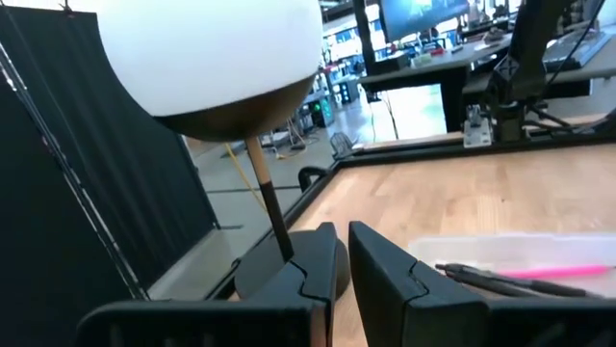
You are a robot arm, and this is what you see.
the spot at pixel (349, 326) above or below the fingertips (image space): Below
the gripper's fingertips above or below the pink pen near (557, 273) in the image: Above
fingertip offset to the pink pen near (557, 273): Right: 23.4 centimeters; down: 13.8 centimeters; forward: 15.9 centimeters
